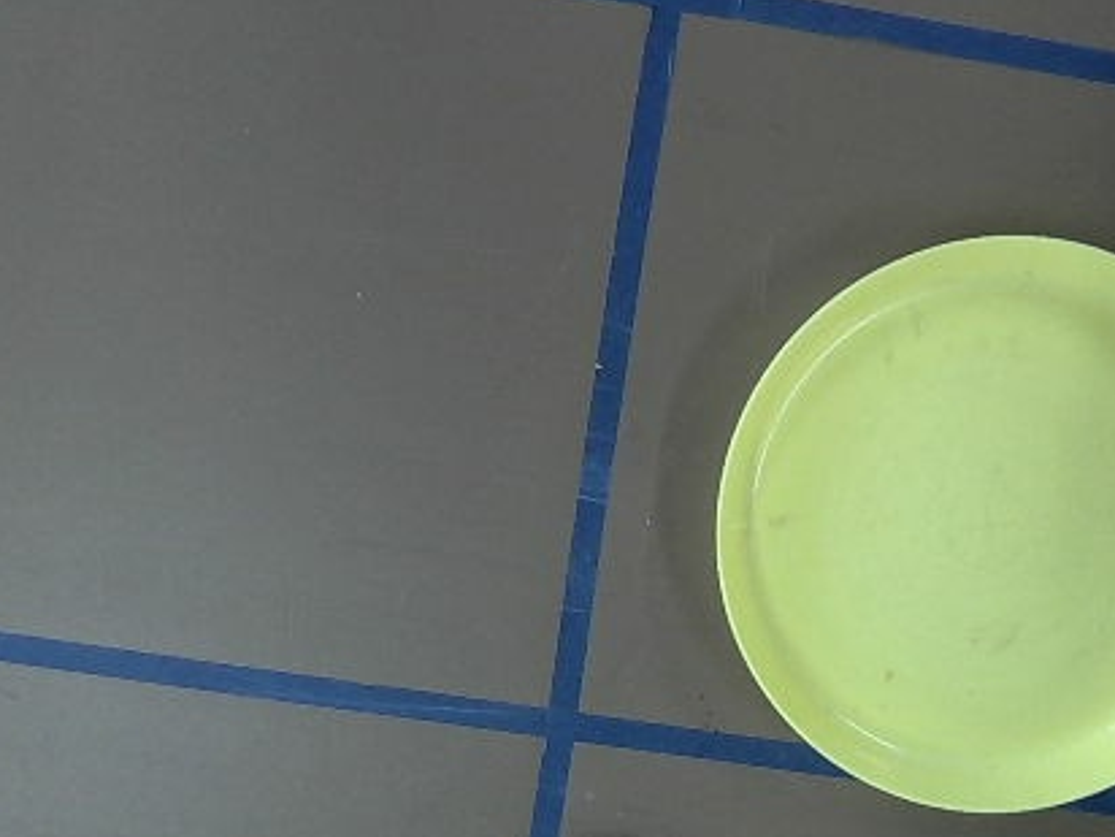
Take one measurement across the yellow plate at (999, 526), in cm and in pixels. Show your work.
Real size ≈ 18.6 cm
Edge pixels: (1002, 239), (1002, 811)
Size in pixels = 811 − 239 = 572 px
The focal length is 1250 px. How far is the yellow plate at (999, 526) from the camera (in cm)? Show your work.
Depth = focal length × real size / size in pixels = 1250 × 18.6 / 572 = 40.6 cm
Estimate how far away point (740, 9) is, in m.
0.40
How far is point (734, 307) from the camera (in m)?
0.41
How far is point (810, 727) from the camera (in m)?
0.41
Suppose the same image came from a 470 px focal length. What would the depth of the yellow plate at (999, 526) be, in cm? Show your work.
Depth = focal length × real size / size in pixels = 470 × 18.6 / 572 = 15.3 cm
